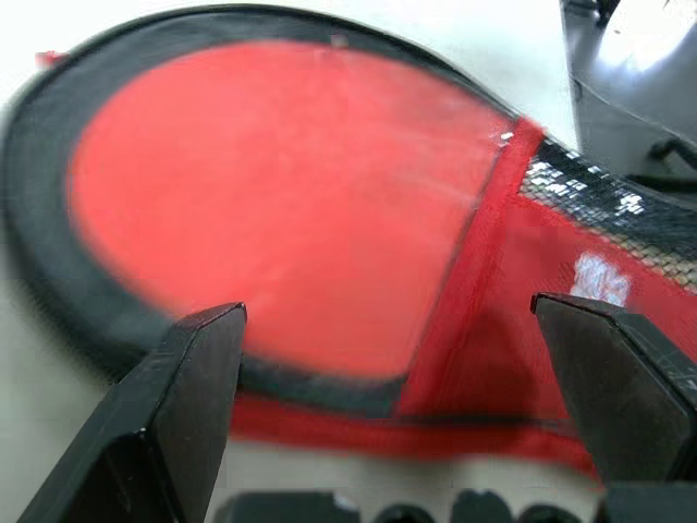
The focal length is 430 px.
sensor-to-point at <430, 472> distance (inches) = 4.1
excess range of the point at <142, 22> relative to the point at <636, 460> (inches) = 4.3
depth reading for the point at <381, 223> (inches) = 5.6
